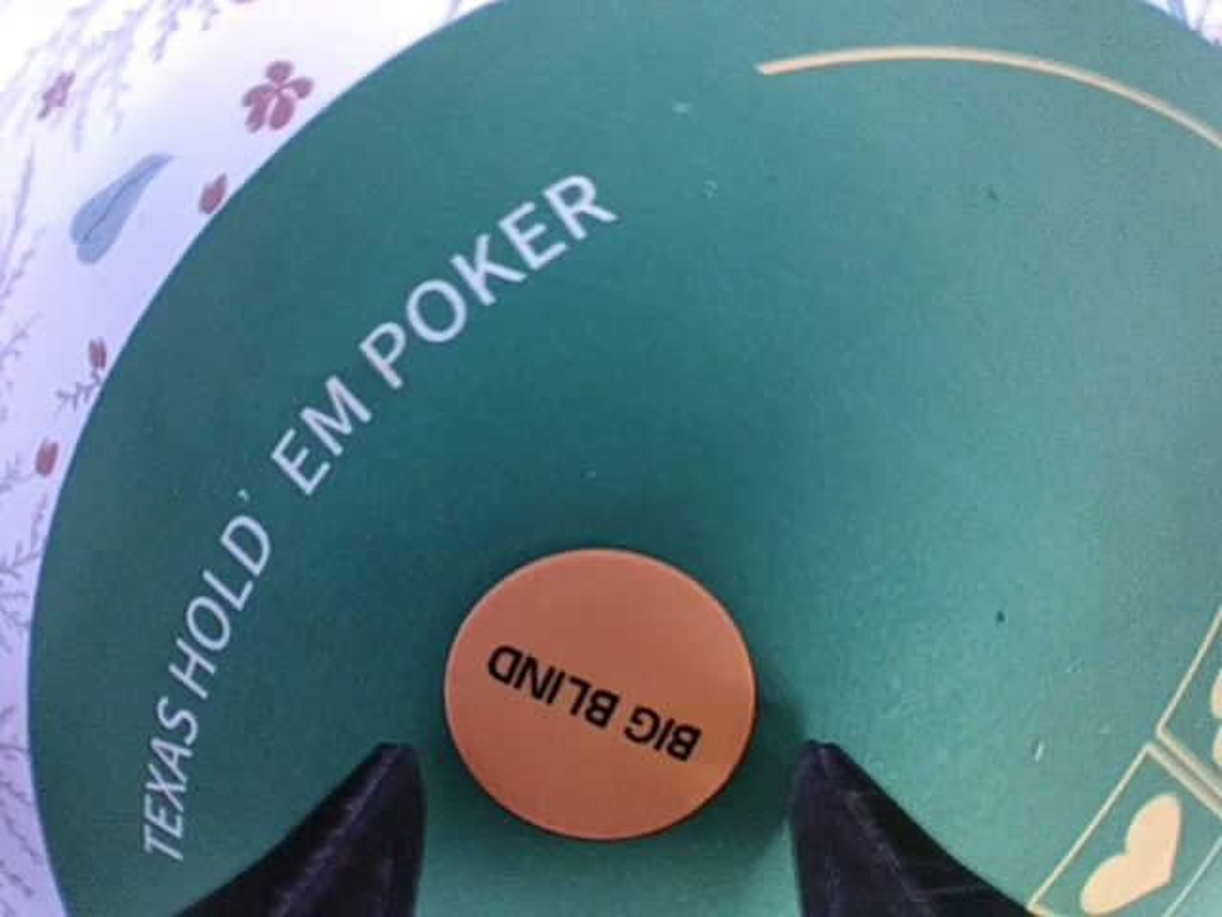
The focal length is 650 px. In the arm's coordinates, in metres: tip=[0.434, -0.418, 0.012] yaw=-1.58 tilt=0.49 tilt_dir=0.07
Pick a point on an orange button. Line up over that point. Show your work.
Orange button: at (600, 679)
Where the gripper would land: (608, 775)
Offset right in the picture ≈ 0.000 m
Offset up in the picture ≈ 0.017 m
Picture right, in the arm's axes = (cos(yaw), sin(yaw)) = (cos(-1.58), sin(-1.58)) = (-0.009, -1.000)
Picture up, in the arm's axes = (-sin(yaw), cos(yaw)) = (1.000, -0.009)
Move = offset right × picture right + offset up × picture up = 0.000 × (-0.009, -1.000) + 0.017 × (1.000, -0.009) = (0.017, 0.000) m
New position = tip + move = (0.434, -0.418) + (0.017, 0.000) = (0.451, -0.418) m
Distance to move = √(0.017² + 0.000²) = 0.017 m
Lined up before moving (within 0.02 m)? 0.017 < 0.02, so yes
